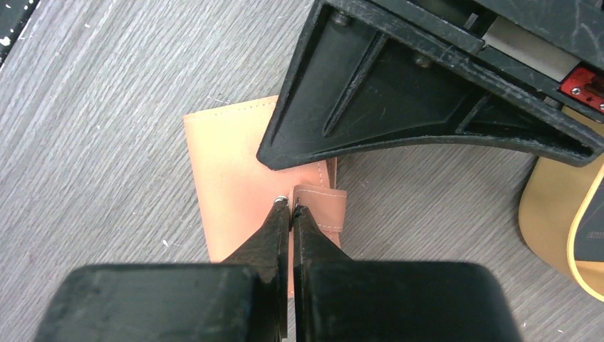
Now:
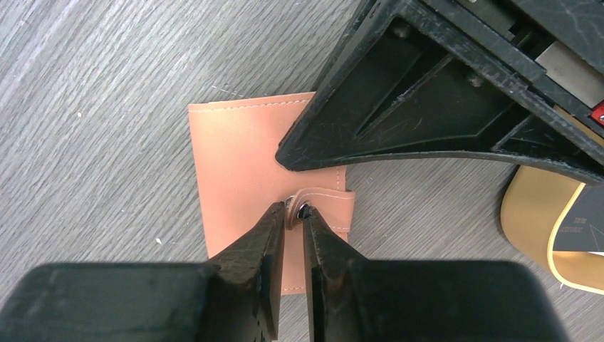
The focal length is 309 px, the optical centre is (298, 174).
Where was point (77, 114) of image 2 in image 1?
[97, 126]
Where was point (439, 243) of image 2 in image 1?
[451, 253]
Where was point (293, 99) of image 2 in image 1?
[269, 101]
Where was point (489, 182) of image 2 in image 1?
[502, 184]
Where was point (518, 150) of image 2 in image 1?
[485, 131]
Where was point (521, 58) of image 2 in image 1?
[452, 30]
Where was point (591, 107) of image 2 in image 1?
[559, 80]
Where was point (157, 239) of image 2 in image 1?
[163, 240]
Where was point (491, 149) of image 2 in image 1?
[454, 132]
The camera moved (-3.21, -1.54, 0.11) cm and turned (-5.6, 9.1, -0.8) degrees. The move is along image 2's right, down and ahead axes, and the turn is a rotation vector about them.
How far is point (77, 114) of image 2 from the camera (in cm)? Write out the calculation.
Match in image 1: (97, 126)
Lens distortion: small
Corrected for the turn = (97, 126) rotated by (5.6, -9.1, 0.8) degrees = (13, 82)
Shift in x = 13 − 77 = -64 px
Pixels from centre = 13 − 298 = -285 px
Depth = (focal length × move right − pixels from centre × move ahead) ÷ shift = (309 × (-3.21) − (-285) × 0.11) ÷ (-64) = (-991.89 − (-31.35)) ÷ (-64) = -960.54 ÷ (-64) = 15.0 cm
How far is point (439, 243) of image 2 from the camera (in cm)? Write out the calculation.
Match in image 1: (451, 253)
Lens distortion: small
Corrected for the turn = (451, 253) rotated by (5.6, -9.1, 0.8) degrees = (391, 219)
Shift in x = 391 − 439 = -48 px
Pixels from centre = 391 − 298 = 93 px
Depth = (focal length × move right − pixels from centre × move ahead) ÷ shift = (309 × (-3.21) − 93 × 0.11) ÷ (-48) = (-991.89 − 10.23) ÷ (-48) = -1002.12 ÷ (-48) = 20.9 cm
